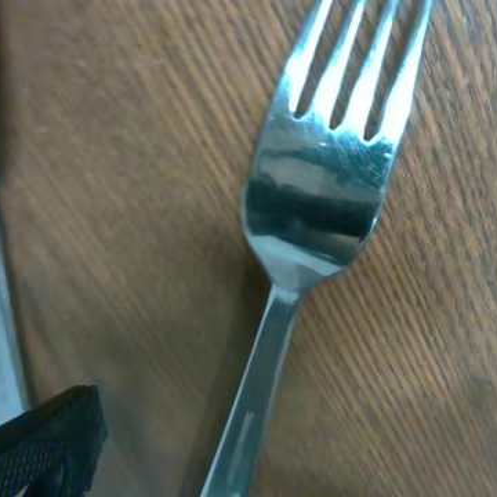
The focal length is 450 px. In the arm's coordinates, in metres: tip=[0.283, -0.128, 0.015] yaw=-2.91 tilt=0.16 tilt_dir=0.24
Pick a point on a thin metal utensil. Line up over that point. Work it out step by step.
Thin metal utensil: at (316, 188)
Going straight down, the gripper lands at: (326, 340)
Offset right in the picture: about -0.001 m
Offset up in the picture: about 0.044 m
Picture right, in the arm's axes = (cos(yaw), sin(yaw)) = (cos(-2.91), sin(-2.91)) = (-0.973, -0.230)
Picture up, in the arm's axes = (-sin(yaw), cos(yaw)) = (0.230, -0.973)
Move = offset right * picture right + offset up * picture up = -0.001 * (-0.973, -0.230) + 0.044 * (0.230, -0.973) = (0.011, -0.043) m
New position = tip + move = (0.283, -0.128) + (0.011, -0.043) = (0.294, -0.171) m
Length of the move = sqrt(0.011^2 + (-0.043)^2) = 0.044 m
Lined up before moving (within 0.02 m)? 0.044 >= 0.02, so no
